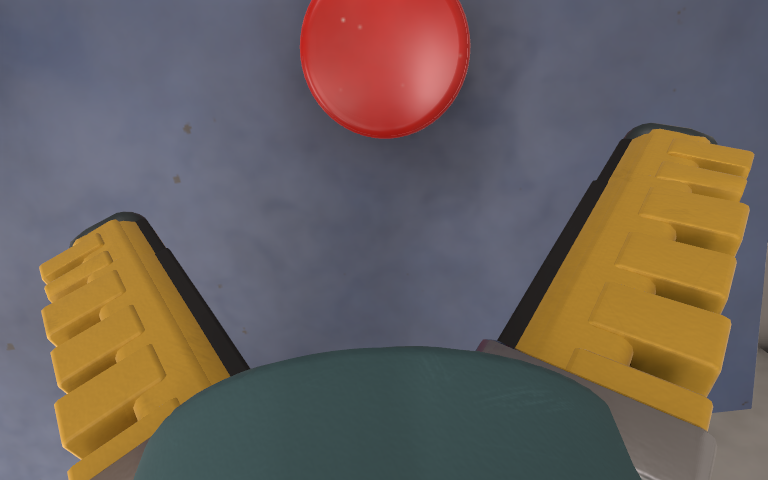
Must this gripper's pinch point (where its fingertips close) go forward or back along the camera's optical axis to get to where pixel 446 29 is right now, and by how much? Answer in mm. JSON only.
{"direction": "forward", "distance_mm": 45}

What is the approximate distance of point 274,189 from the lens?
239 mm

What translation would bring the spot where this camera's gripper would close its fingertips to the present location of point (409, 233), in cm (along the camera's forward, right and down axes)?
(12.5, 1.4, 0.2)

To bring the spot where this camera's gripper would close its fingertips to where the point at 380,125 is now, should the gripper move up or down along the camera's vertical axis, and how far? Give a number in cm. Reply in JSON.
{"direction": "up", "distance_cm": 3.9}

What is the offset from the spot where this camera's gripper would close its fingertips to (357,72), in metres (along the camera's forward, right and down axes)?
(0.052, -0.009, -0.057)

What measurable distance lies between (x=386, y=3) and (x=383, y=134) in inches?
1.80

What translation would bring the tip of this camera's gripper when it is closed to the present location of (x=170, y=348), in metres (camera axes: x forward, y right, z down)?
(-0.043, -0.034, 0.023)

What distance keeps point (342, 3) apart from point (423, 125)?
5.2cm

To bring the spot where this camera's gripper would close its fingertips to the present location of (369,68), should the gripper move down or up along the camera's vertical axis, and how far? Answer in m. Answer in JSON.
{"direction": "up", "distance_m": 0.058}

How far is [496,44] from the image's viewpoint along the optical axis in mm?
212

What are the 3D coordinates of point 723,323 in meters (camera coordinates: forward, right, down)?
(0.060, 0.045, 0.011)

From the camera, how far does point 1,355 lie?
28.1 centimetres

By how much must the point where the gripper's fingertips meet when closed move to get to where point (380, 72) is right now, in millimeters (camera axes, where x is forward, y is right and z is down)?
(51, -1, -57)

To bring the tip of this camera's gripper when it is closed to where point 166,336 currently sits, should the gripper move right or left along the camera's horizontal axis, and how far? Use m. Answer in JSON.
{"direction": "left", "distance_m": 0.036}

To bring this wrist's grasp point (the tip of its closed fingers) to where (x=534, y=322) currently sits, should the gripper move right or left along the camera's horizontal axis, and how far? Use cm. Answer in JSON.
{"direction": "right", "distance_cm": 2.3}

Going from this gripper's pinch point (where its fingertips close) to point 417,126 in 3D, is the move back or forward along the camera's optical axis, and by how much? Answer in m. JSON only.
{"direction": "forward", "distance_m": 0.058}

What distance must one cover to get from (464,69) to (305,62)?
0.059m

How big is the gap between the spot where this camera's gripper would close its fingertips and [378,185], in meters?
0.120

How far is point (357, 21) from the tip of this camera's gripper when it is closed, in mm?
87

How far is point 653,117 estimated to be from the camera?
0.219 meters
